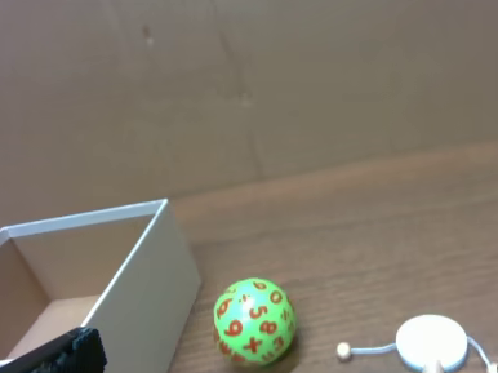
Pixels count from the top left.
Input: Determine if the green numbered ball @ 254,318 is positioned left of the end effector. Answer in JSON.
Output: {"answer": true}
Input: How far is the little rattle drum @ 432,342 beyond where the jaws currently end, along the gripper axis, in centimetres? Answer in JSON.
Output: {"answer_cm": 16.3}
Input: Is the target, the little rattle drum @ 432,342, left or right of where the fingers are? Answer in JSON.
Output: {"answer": "right"}
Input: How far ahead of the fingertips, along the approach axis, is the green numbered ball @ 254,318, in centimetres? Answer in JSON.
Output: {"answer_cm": 16.6}
